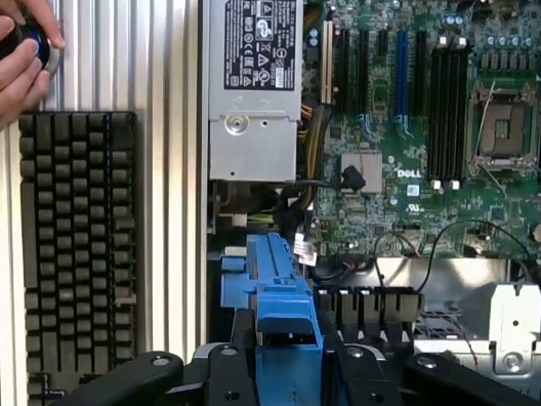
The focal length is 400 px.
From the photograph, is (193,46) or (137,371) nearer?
(137,371)

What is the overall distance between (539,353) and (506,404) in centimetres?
37.6

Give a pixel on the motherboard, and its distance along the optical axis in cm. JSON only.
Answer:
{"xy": [435, 92], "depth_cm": 44.4}

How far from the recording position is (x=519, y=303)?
381 millimetres

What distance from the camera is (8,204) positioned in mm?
446

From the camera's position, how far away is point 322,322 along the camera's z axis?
13.4 cm

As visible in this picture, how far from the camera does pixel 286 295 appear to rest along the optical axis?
0.437 feet

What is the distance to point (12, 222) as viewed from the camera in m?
0.445

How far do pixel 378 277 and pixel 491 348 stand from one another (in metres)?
0.120

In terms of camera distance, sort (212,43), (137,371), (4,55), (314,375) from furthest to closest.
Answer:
1. (4,55)
2. (212,43)
3. (314,375)
4. (137,371)

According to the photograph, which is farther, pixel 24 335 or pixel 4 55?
pixel 24 335

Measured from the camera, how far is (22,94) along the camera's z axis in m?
0.386

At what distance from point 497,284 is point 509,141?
0.553 feet

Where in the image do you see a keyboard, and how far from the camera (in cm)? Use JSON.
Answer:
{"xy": [78, 256], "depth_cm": 42.0}

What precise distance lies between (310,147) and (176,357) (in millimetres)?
280

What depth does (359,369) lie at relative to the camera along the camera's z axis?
0.330 ft

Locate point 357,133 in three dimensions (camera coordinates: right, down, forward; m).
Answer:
(0.094, -0.075, 0.445)

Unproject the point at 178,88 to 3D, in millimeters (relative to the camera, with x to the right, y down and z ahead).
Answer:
(-103, -129, 451)

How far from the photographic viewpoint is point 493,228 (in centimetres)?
45.1
